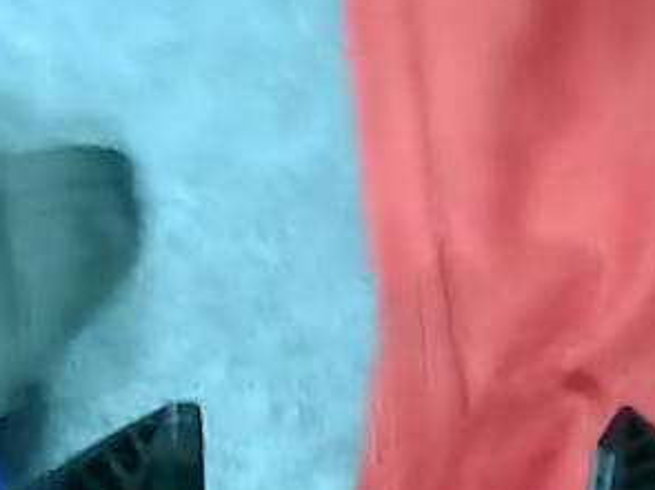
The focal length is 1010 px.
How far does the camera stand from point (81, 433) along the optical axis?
0.287 m

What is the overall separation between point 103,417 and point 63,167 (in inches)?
2.91

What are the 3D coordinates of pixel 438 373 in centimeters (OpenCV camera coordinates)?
(2.6, 3.0, 23.9)

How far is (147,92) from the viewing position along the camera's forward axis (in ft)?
0.913

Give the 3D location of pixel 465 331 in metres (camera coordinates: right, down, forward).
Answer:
(0.032, 0.020, 0.239)

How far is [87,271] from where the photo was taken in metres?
0.263

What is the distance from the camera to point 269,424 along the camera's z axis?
0.274 m

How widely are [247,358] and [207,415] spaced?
0.066 feet

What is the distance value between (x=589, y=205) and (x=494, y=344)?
3.9 centimetres

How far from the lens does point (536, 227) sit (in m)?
0.238

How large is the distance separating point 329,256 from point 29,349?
0.082 m

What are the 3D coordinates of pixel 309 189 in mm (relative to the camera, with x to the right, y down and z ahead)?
(-5, -15, 268)

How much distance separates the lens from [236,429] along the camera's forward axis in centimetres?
27.6

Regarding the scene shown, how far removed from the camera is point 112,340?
284 mm

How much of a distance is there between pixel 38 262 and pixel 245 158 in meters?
0.061

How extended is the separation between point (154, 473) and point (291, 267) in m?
0.158

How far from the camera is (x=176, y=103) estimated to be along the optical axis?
0.906ft

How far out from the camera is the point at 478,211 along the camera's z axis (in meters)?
0.238
